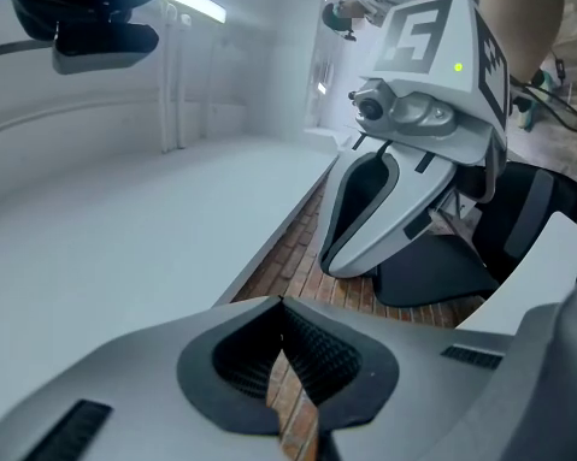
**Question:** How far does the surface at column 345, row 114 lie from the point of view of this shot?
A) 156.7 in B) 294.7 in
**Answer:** A

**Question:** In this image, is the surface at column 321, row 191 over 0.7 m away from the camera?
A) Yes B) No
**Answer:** A

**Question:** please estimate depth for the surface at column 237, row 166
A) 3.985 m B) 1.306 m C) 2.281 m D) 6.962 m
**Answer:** B

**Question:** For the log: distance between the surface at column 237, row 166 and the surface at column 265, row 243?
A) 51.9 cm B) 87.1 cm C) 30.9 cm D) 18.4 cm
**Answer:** B

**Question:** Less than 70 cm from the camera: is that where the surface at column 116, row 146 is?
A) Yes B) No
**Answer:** B

